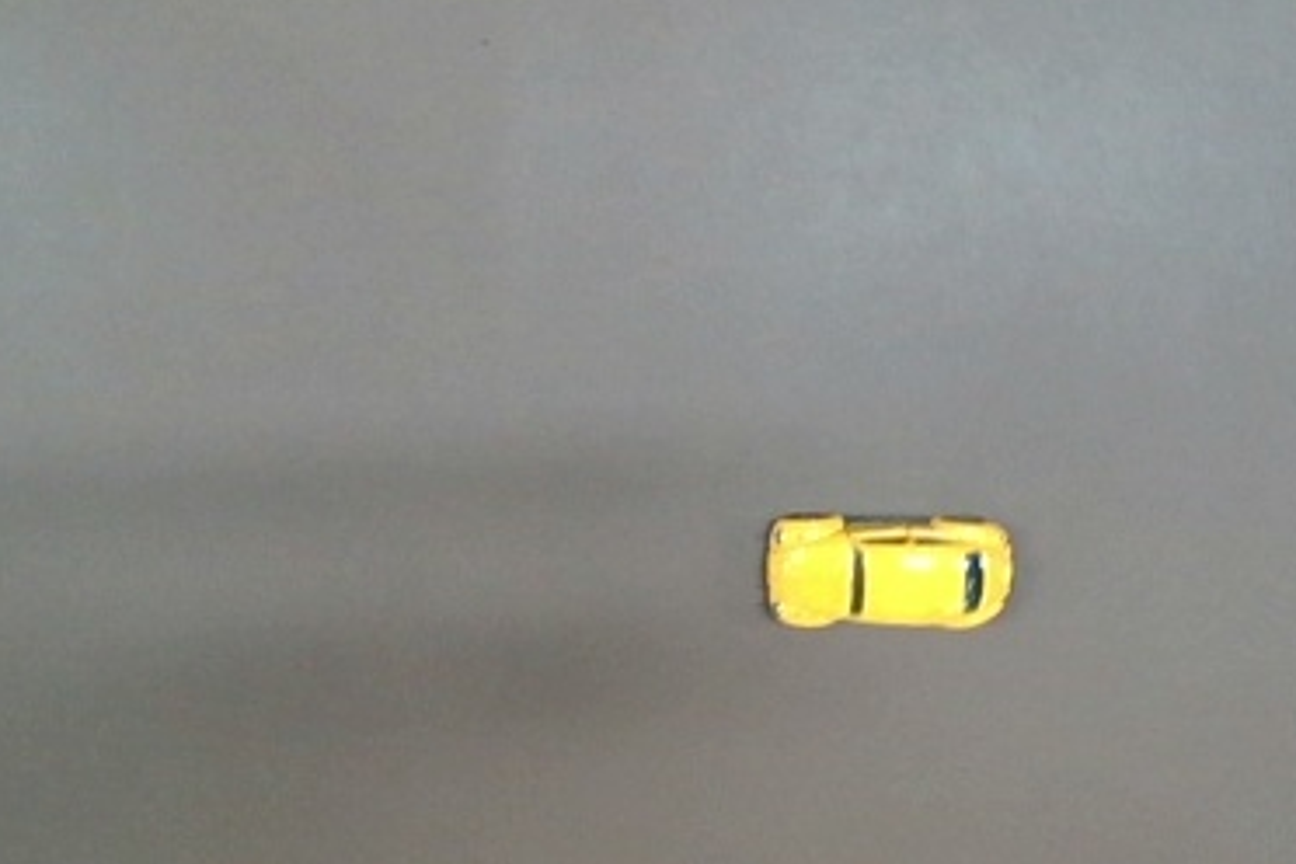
the yellow beetle car width across - 1.8 inches.
the yellow beetle car len - 4.1 inches.
measured depth of the yellow beetle car - 22.7 inches.
